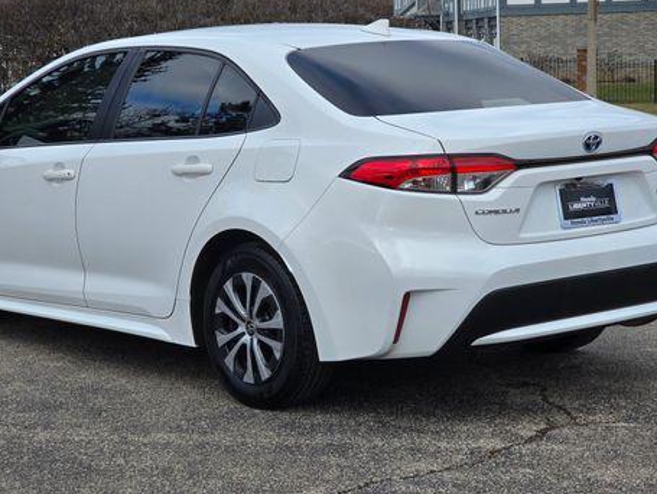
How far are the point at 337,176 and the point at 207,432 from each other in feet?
3.64

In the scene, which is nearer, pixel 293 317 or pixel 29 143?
pixel 293 317

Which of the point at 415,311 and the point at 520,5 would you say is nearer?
the point at 415,311

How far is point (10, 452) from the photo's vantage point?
5.33m

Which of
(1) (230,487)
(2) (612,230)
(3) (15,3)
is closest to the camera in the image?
(1) (230,487)

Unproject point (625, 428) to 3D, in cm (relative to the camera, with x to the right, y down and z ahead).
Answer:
(113, 69, 556)

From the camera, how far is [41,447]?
5.40 metres

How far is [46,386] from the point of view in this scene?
646cm

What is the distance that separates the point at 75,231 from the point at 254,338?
132cm

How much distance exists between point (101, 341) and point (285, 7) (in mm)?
15849

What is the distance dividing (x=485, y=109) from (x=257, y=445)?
166 cm

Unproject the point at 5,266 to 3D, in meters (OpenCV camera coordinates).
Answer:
(-1.63, 0.10, 7.24)

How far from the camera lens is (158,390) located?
635 cm

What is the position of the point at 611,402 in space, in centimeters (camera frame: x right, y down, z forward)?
(116, 64, 600)

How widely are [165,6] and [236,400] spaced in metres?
17.1

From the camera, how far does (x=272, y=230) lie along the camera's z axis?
568 centimetres

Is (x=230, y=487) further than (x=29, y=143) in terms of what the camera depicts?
No

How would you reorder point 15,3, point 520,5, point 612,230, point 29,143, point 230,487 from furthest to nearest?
point 520,5 > point 15,3 > point 29,143 > point 612,230 > point 230,487

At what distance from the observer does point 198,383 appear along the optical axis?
648 cm

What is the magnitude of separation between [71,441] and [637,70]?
1746 inches

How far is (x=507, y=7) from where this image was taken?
49.1 m

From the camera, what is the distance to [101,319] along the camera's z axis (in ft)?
21.9

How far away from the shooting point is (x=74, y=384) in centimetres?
648
